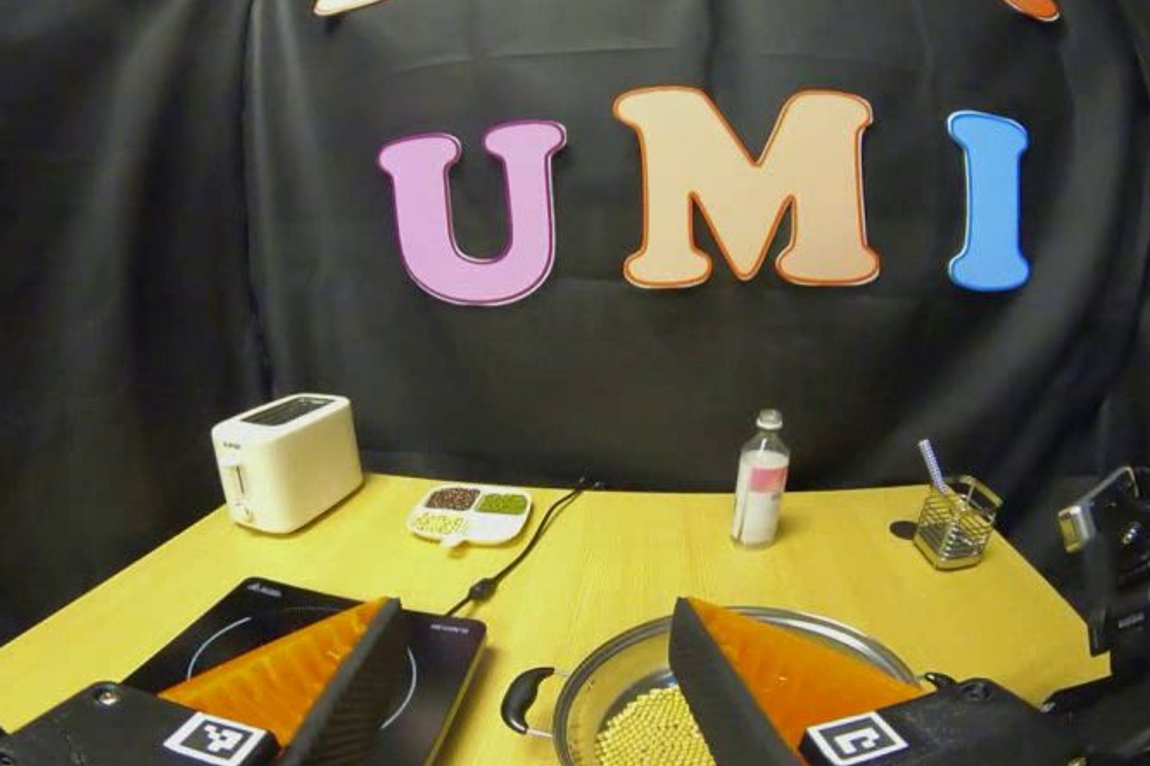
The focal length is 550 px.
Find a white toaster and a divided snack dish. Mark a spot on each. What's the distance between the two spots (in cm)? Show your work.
White toaster: at (287, 461), depth ≈ 65.7 cm
Divided snack dish: at (470, 513), depth ≈ 70.9 cm
Offset across the image ≈ 25.0 cm
Depth offset = 70.9 - 65.7 = 5.2 cm
Total distance = sqrt(offset across the image^2 + depth offset^2) = sqrt(25.0^2 + 5.2^2) = 25.5 cm
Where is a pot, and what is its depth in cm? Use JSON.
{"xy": [627, 753], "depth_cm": 29.2}
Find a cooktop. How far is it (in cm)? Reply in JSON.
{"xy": [453, 647], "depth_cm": 40.1}
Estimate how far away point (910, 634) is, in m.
0.390
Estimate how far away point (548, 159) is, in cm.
71.1
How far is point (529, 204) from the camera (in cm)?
74.3
